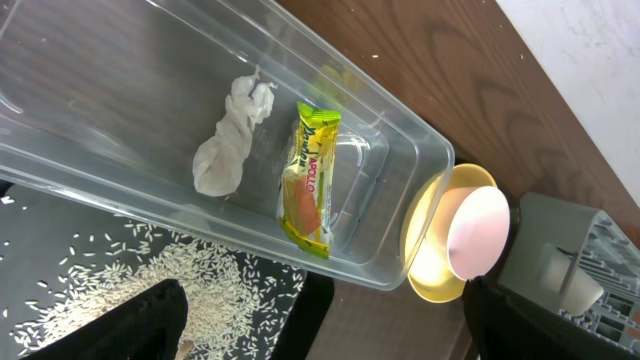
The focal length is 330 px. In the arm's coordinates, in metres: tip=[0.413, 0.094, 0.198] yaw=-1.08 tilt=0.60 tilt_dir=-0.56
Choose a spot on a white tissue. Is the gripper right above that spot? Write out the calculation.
White tissue: pixel (223, 151)
Where the gripper would land: (201, 190)
Offset right in the picture ~ 0.017 m
Offset up in the picture ~ 0.028 m
Picture right, in the arm's axes = (cos(yaw), sin(yaw)) = (cos(-1.08), sin(-1.08)) = (0.471, -0.882)
Picture up, in the arm's axes = (-sin(yaw), cos(yaw)) = (0.882, 0.471)
Move = offset right * picture right + offset up * picture up = 0.017 * (0.471, -0.882) + 0.028 * (0.882, 0.471) = (0.033, -0.002) m
Goal = tip + move = (0.413, 0.094) + (0.033, -0.002) = (0.446, 0.092) m
Length of the move = sqrt(0.033**2 + (-0.002)**2) = 0.033 m
Lined up (within 0.02 m)? 0.033 >= 0.02, so no
